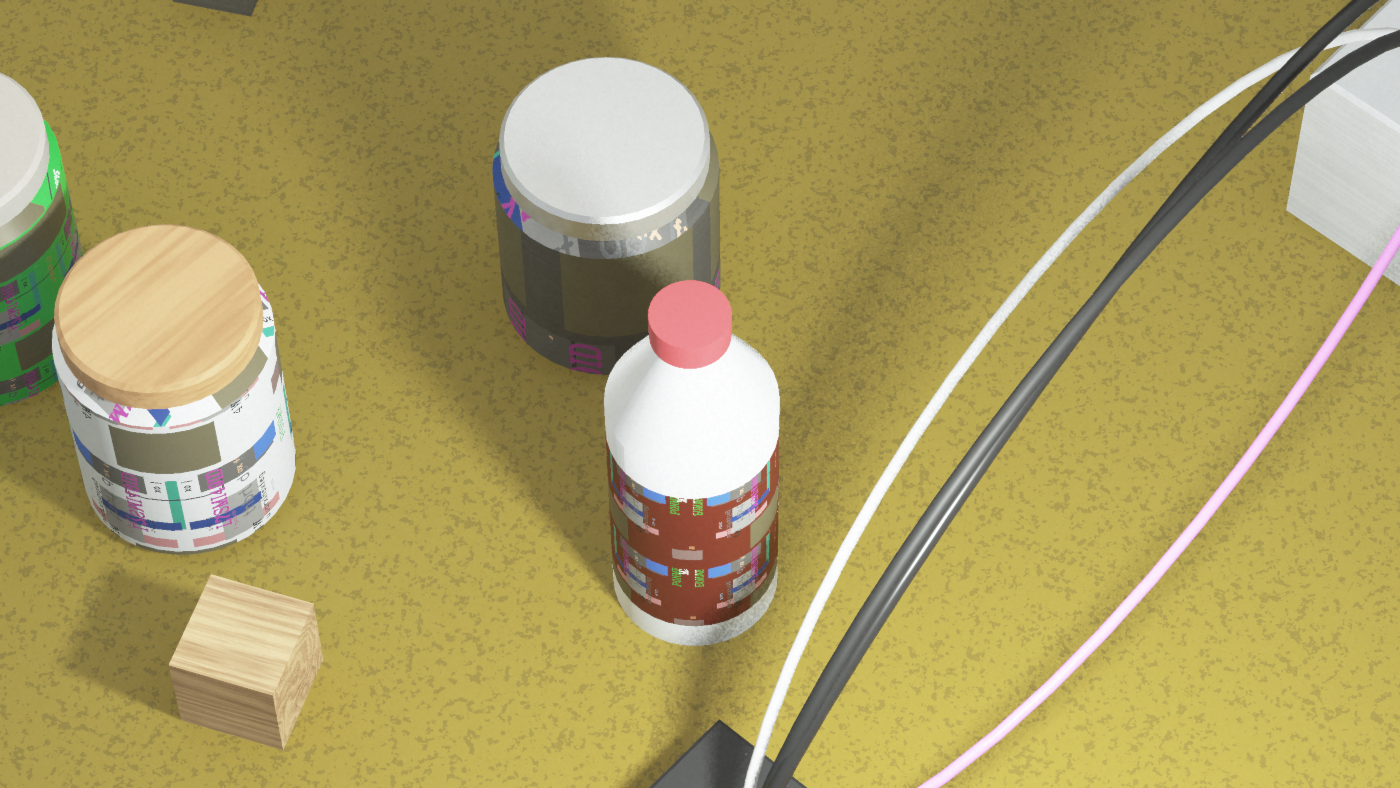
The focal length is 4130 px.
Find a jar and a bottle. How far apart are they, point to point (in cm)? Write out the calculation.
Jar: at (602, 206), depth ≈ 160.0 cm
Bottle: at (693, 472), depth ≈ 150.9 cm
Offset in the image plane ≈ 10.7 cm
Depth offset = 160.0 - 150.9 = 9.1 cm
Straight-line distance = √(offset in the image plane² + depth offset²) = √(10.7² + 9.1²) = 14.0 cm
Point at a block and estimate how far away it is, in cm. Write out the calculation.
Pixel: (246, 661)
Edges: (225, 732), (267, 590)
Size in the image = √((267 - 225)² + (732 - 590)²) = 148 px
True size ≈ 5.8 cm
Distance from the camera = focal length × true size / size in the image = 4130 × 5.8 / 148 = 161.9 cm
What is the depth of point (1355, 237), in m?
1.702
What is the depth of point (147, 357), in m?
1.549
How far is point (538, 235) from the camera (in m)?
1.615
